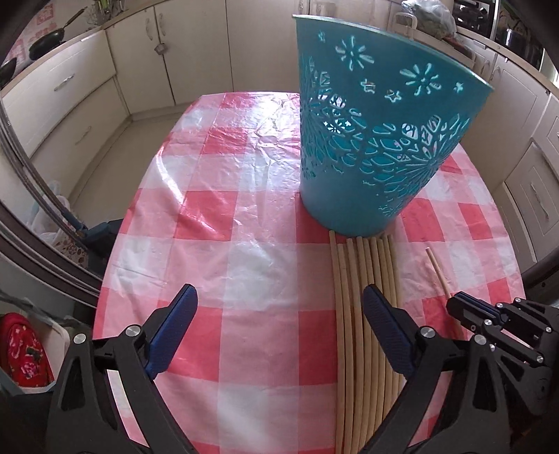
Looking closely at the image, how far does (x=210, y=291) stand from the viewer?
6.09 inches

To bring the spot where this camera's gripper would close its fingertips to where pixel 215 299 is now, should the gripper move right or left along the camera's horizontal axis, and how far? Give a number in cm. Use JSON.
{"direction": "left", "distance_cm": 4.7}

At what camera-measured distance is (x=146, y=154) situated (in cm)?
90.3

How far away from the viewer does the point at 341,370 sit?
0.403ft

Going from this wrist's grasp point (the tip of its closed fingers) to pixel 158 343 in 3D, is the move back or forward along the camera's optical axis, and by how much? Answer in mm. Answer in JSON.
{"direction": "back", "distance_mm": 63}

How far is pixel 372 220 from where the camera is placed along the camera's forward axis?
0.16 m

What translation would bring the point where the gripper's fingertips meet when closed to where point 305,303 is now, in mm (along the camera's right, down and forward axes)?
(21, 23, 22)

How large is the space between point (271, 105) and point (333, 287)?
0.912 feet

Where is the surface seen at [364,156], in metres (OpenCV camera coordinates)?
(0.047, -0.038, 0.105)

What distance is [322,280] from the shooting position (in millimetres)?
162

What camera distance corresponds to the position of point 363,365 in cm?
12.4

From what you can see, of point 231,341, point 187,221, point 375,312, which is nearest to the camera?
point 375,312

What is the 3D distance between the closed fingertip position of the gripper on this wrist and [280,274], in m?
0.03

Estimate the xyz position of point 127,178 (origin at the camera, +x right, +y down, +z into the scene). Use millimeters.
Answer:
(-714, -230, 820)

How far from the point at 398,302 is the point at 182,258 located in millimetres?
184

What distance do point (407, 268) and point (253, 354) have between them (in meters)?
0.15

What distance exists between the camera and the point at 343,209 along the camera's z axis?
154 mm

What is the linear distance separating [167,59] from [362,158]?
1237 millimetres

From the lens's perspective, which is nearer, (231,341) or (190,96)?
(231,341)

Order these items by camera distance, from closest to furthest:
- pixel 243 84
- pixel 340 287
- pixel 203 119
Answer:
pixel 340 287 < pixel 203 119 < pixel 243 84

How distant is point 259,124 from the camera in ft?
0.88

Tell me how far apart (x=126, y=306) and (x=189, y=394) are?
89 millimetres

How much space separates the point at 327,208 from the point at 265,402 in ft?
0.50

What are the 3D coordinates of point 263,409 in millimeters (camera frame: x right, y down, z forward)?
(-10, 125, 107)

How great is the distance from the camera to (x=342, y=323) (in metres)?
0.14

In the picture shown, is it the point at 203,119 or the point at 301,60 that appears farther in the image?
the point at 203,119
